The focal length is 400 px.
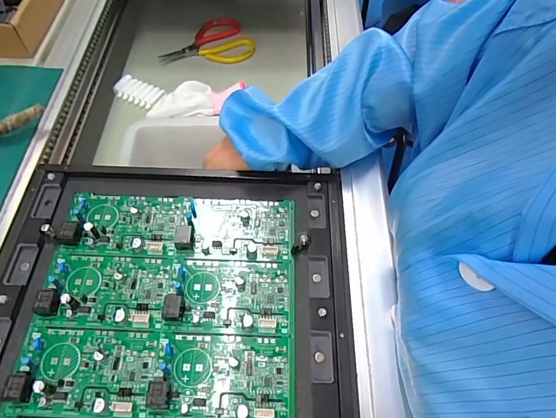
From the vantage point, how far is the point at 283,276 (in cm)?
36.6

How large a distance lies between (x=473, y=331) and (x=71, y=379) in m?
0.30

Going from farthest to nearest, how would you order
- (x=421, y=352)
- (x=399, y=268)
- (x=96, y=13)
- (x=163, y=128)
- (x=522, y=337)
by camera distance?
(x=96, y=13), (x=163, y=128), (x=399, y=268), (x=421, y=352), (x=522, y=337)

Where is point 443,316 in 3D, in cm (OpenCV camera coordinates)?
(9.5, 6.2, 23.0)

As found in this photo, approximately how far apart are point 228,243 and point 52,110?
27.5cm

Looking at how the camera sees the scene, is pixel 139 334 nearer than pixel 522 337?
No

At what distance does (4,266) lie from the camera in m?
0.35

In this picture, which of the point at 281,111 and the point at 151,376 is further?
the point at 281,111

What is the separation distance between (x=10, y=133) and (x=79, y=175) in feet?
0.31

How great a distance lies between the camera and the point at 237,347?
331 millimetres

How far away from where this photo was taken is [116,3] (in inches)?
23.18

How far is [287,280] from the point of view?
1.196ft

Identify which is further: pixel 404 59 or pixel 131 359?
pixel 404 59

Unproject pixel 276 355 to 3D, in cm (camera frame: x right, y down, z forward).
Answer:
(-0.2, 12.4, 32.9)

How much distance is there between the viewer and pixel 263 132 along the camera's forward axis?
1.358ft

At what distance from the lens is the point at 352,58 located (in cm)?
40.1

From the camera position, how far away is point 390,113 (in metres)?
0.41

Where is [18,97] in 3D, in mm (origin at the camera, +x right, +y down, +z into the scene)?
(-318, -136, 476)

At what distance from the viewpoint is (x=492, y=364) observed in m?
0.20

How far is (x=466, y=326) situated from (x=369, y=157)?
0.24 m

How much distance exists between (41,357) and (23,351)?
0.01 meters

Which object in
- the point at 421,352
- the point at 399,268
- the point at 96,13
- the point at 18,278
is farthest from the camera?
the point at 96,13

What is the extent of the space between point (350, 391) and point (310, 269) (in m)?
0.11
